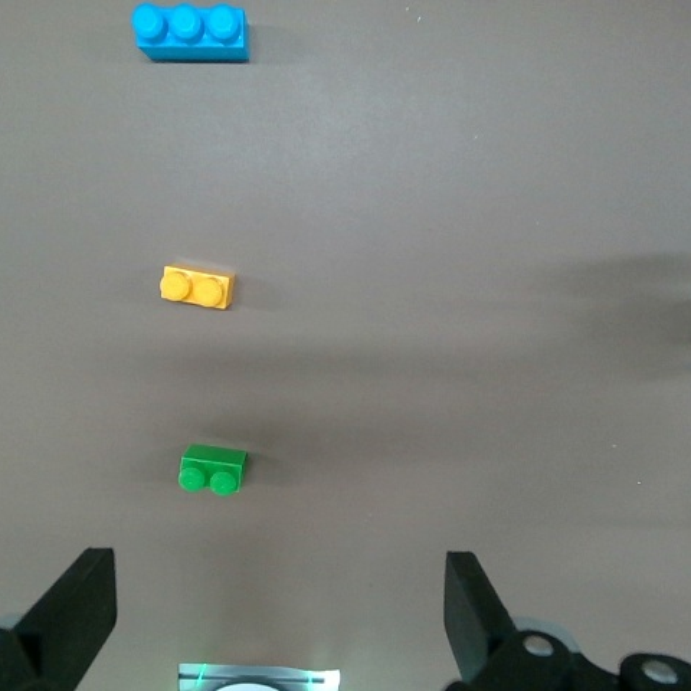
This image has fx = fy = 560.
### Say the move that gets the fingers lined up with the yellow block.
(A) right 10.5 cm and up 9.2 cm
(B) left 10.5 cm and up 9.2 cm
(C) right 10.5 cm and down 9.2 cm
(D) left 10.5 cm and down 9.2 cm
B

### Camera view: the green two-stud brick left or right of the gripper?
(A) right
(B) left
B

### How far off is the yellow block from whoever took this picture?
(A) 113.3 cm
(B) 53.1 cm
B

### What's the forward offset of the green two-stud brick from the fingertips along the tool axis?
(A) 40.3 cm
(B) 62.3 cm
A

